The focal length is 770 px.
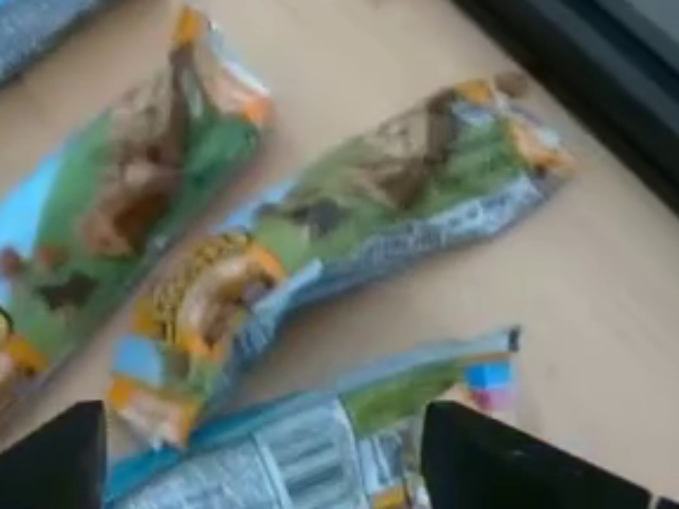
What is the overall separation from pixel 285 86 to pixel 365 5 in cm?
2.9

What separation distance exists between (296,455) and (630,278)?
0.080 metres

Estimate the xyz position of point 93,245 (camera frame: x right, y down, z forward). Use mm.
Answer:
(-47, -2, 142)

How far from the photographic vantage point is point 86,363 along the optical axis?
0.480 feet

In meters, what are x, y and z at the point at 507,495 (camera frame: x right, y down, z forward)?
(0.018, 0.026, 0.086)

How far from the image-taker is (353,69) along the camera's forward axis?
0.181 m

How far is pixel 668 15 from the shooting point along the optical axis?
0.622 feet

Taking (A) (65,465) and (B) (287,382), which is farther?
(B) (287,382)

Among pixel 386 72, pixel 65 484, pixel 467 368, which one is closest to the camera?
pixel 65 484

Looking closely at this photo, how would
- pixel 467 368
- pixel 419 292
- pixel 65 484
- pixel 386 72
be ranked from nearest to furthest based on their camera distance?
pixel 65 484, pixel 467 368, pixel 419 292, pixel 386 72

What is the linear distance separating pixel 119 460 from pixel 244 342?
0.031m

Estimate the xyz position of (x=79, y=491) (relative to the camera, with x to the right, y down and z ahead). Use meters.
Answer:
(-0.029, 0.027, 0.082)

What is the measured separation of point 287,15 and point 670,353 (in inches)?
4.33

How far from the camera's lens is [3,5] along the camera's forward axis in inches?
6.79

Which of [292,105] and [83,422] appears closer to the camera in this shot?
[83,422]

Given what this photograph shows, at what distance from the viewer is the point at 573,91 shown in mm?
184

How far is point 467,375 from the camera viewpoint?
13.9 cm

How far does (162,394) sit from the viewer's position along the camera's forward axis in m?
0.129

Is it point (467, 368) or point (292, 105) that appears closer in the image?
point (467, 368)

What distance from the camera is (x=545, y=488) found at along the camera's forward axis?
3.19 inches

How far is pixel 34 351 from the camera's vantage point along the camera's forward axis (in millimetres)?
136

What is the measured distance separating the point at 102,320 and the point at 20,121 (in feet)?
0.187

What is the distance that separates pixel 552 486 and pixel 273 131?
110mm
